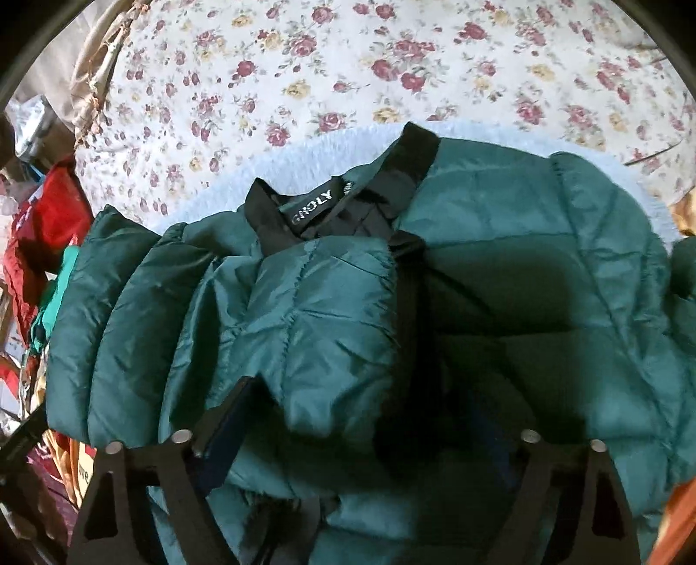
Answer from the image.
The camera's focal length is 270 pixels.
**Where in the image do you see a white-lettered label, and how far from the camera (in inches)? Not visible? Then just say unknown.**
(313, 207), 7.0 inches

**What's the camera depth reading for the jacket seen at (305, 304) in inches? Not visible? Then just say unknown.**
4.2

